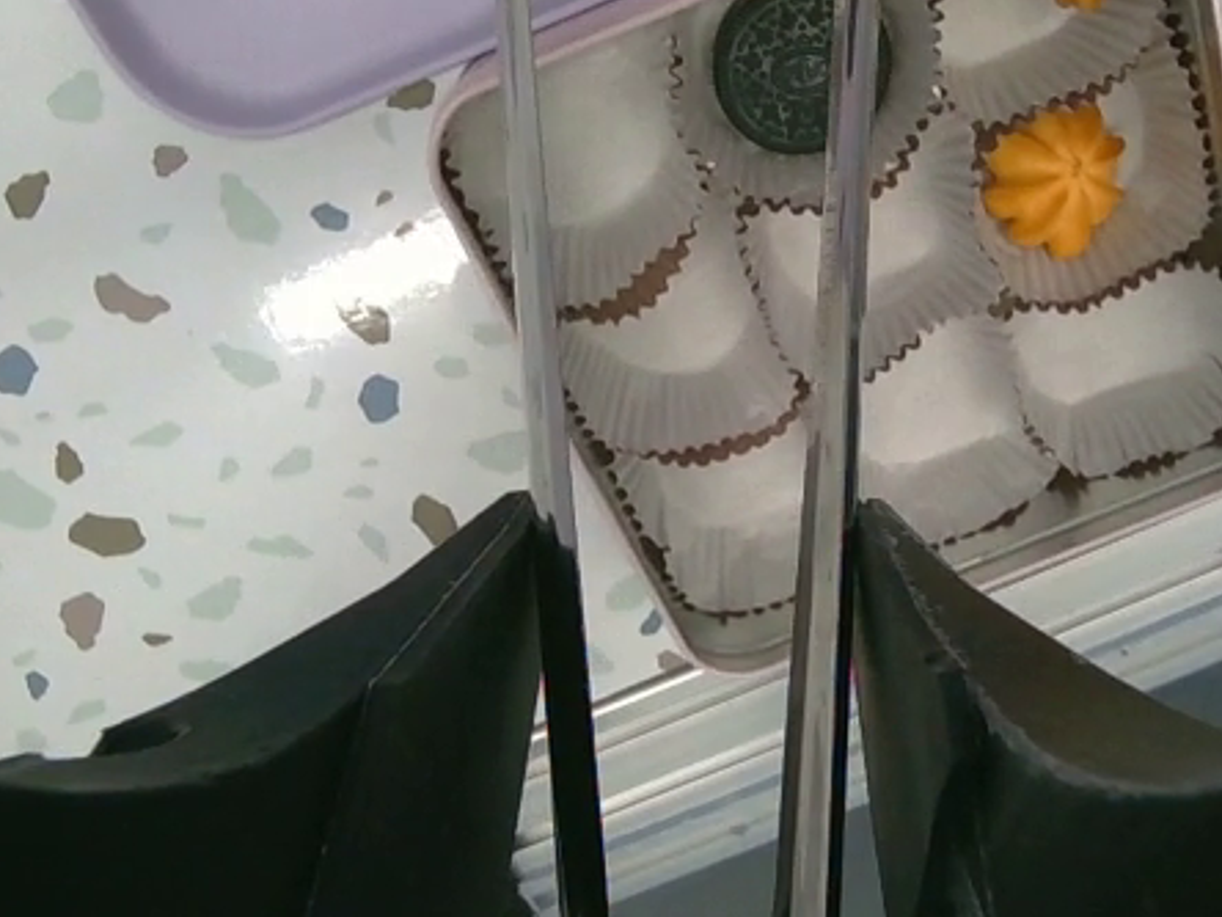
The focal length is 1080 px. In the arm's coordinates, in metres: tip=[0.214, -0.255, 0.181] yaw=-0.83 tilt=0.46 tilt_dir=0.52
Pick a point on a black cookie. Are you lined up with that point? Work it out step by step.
Black cookie: at (794, 61)
Spot straight below the gripper: (659, 227)
Error right in the picture ≈ 0.035 m
Error up in the picture ≈ 0.038 m
Picture right, in the arm's axes = (cos(yaw), sin(yaw)) = (cos(-0.83), sin(-0.83)) = (0.675, -0.738)
Picture up, in the arm's axes = (-sin(yaw), cos(yaw)) = (0.738, 0.675)
Move = error right * picture right + error up * picture up = 0.035 * (0.675, -0.738) + 0.038 * (0.738, 0.675) = (0.052, 0.000) m
Target = tip + move = (0.214, -0.255) + (0.052, 0.000) = (0.266, -0.255) m
Distance to move = sqrt(0.052^2 + 0.000^2) = 0.052 m
Lined up (within 0.02 m)? 0.052 >= 0.02, so no
